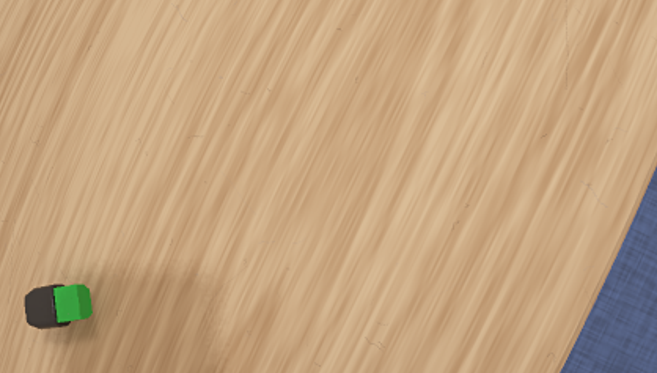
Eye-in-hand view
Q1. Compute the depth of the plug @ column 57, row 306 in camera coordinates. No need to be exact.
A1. roughly 247 millimetres

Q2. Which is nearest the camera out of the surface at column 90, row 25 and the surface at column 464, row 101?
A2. the surface at column 464, row 101

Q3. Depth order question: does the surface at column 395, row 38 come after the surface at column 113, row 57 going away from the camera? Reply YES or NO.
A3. NO

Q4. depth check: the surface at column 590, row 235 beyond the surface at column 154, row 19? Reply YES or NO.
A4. NO

